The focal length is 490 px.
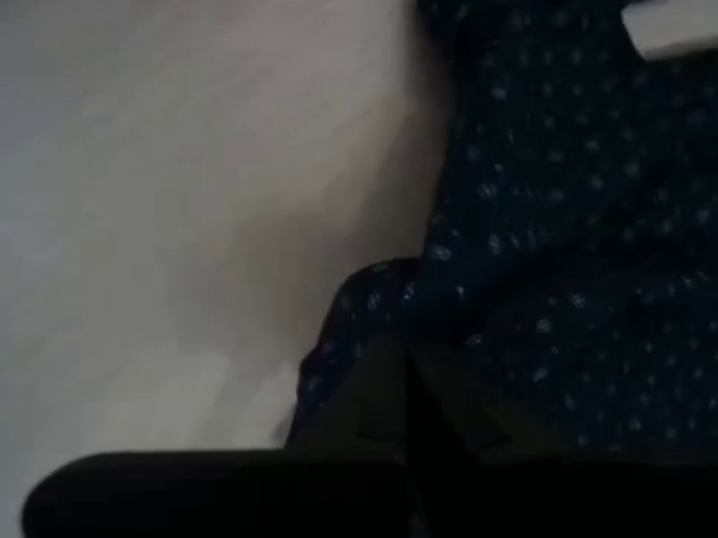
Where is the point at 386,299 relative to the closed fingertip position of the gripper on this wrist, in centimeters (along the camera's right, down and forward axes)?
(-0.3, -0.8, 7.7)

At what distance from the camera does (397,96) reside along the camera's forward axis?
8.54 inches

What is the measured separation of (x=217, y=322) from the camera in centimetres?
20.8

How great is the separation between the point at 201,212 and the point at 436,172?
105 millimetres

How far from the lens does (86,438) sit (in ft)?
0.661

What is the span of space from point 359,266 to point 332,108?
0.070 m

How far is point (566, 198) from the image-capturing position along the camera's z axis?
215 millimetres

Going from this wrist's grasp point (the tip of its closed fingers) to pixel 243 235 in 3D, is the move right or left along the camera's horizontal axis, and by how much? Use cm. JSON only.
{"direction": "left", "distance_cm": 6.3}

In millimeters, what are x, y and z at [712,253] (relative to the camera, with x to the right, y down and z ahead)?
(176, -8, 233)

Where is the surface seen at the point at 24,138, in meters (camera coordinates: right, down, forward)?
(-0.132, -0.052, 0.193)

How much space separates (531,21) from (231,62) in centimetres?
12.7

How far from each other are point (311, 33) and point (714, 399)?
0.267 meters

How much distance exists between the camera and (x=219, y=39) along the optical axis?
20.4cm

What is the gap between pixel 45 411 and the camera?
19.8cm

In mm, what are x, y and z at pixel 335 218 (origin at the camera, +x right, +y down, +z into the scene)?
(-10, -22, 215)

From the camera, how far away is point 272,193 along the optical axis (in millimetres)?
210

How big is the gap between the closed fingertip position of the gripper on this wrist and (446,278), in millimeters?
83

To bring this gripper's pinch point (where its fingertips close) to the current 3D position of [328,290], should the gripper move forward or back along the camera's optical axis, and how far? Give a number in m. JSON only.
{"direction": "forward", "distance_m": 0.107}

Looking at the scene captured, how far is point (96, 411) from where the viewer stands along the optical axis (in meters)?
0.202

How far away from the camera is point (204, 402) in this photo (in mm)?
209

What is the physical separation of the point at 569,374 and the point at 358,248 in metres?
0.113

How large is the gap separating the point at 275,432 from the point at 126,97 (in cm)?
15.4
